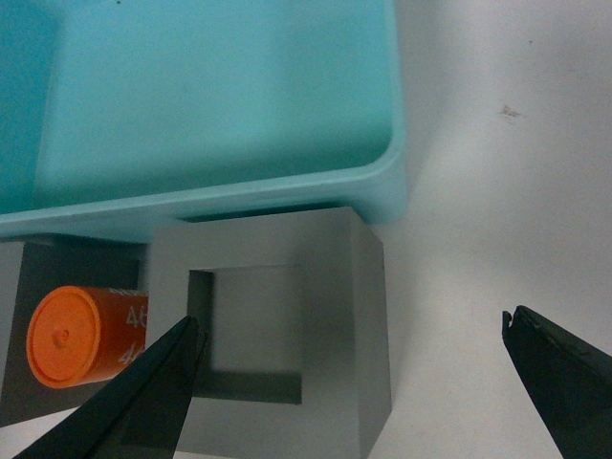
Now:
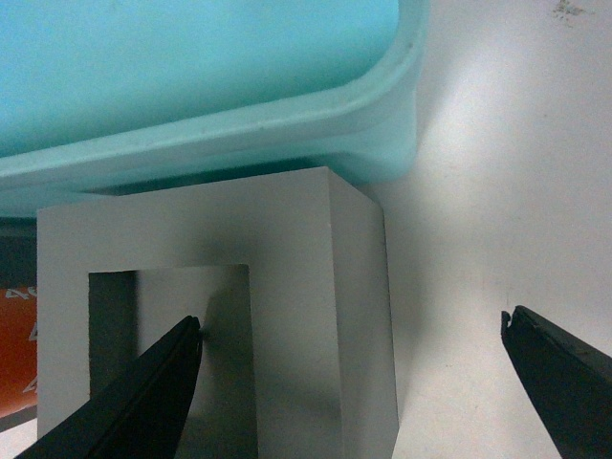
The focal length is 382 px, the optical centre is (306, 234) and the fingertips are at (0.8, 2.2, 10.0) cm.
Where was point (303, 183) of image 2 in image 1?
[337, 216]
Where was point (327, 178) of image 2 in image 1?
[351, 214]
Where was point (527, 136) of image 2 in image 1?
[483, 194]
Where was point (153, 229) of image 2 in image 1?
[237, 242]
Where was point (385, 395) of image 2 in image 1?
[382, 374]
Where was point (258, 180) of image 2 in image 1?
[310, 213]
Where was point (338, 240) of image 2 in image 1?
[356, 253]
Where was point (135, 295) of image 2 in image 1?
[213, 289]
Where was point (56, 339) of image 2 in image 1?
[163, 313]
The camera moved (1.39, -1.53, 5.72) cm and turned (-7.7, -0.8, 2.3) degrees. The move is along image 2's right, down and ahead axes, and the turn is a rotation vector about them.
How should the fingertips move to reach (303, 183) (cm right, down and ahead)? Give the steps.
In image 1: (337, 216)
Lens distortion: small
Corrected for the turn = (337, 216) rotated by (7.7, 0.8, -2.3) degrees = (341, 162)
Shift in x = 341 - 303 = 38 px
Pixels from centre = 341 - 306 = 35 px
Depth = (focal length * move right - pixels from centre * move ahead) / shift = (382 * 1.39 - 35 * 5.72) / 38 = (530.98 - 200.2) / 38 = 330.78 / 38 = 8.7 cm
Right of the camera = (x - centre x) * depth / focal length = (303 - 306) * 8.7 / 382 = -0.1 cm
Down from the camera = (y - centre y) * depth / focal length = (183 - 234) * 8.7 / 382 = -1.2 cm
Offset = (right, down, depth) - fingertips = (-0.1, -1.2, 8.7) - (0.8, 2.2, 10.0) = (-0.9, -3.4, -1.3) cm
Would the fingertips close on that exact spot? no
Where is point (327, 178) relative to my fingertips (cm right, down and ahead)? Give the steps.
In image 1: (351, 214)
Lens distortion: small
Corrected for the turn = (351, 214) rotated by (7.7, 0.8, -2.3) degrees = (355, 160)
Shift in x = 355 - 327 = 28 px
Pixels from centre = 355 - 306 = 49 px
Depth = (focal length * move right - pixels from centre * move ahead) / shift = (382 * 1.39 - 49 * 5.72) / 28 = (530.98 - 280.28) / 28 = 250.7 / 28 = 9.0 cm
Right of the camera = (x - centre x) * depth / focal length = (327 - 306) * 9.0 / 382 = 0.5 cm
Down from the camera = (y - centre y) * depth / focal length = (178 - 234) * 9.0 / 382 = -1.3 cm
Offset = (right, down, depth) - fingertips = (0.5, -1.3, 9.0) - (0.8, 2.2, 10.0) = (-0.3, -3.5, -1.0) cm
Would the fingertips close on that exact spot? no
